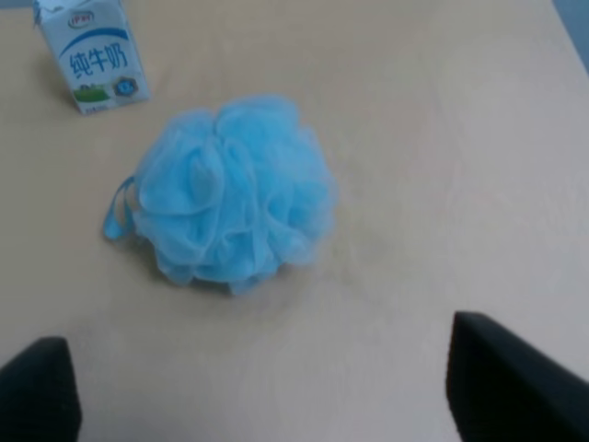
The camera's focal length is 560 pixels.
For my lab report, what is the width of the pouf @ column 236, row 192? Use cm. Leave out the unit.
12.4
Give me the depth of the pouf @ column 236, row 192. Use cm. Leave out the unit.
34.1
